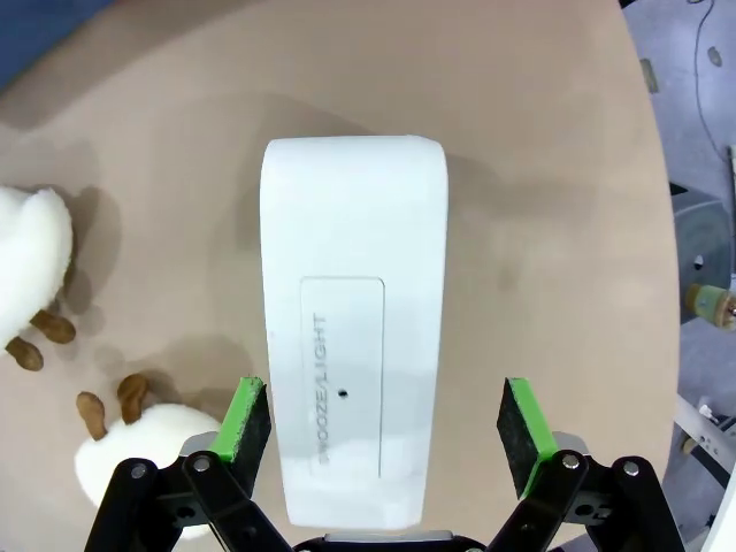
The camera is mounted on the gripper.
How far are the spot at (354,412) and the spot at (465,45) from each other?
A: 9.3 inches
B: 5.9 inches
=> B
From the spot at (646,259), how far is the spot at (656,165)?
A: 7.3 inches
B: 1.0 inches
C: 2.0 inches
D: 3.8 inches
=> C
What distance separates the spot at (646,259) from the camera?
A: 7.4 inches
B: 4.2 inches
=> A
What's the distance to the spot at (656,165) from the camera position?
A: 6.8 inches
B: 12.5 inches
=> A
